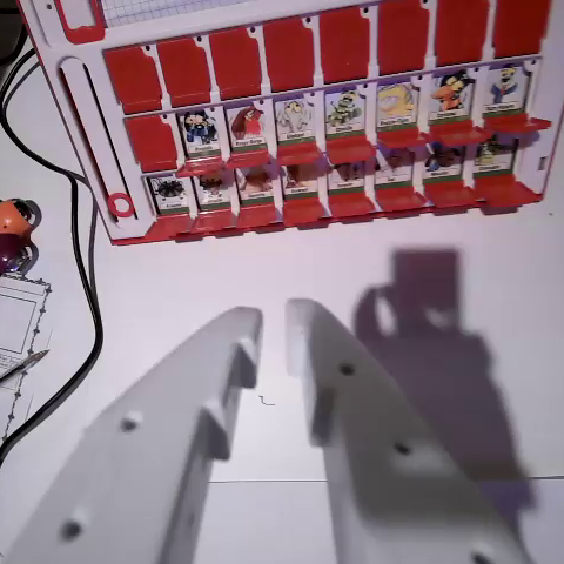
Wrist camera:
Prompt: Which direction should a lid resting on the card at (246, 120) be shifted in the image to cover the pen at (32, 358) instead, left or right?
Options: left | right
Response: left

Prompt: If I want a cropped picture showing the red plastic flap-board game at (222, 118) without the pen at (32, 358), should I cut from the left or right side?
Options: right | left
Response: left

